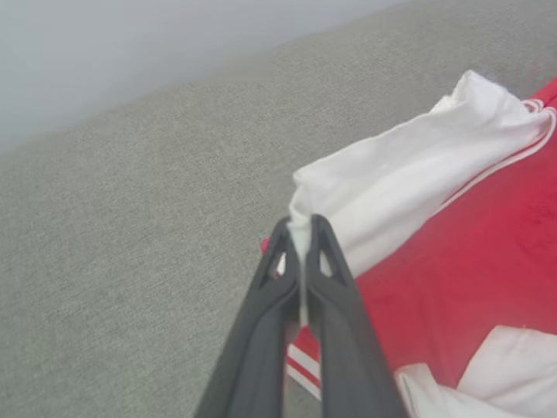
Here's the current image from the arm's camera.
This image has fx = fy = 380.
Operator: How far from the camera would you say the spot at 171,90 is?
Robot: 41.8 cm
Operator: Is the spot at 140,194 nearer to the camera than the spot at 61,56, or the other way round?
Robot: the spot at 140,194
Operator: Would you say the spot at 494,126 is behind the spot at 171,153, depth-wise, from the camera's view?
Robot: no
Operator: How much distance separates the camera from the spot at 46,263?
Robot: 28.9 cm
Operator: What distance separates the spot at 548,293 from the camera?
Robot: 22.9 cm
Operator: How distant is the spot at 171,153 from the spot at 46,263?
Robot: 12.6 cm
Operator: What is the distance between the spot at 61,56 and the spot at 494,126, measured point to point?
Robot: 54.9 cm
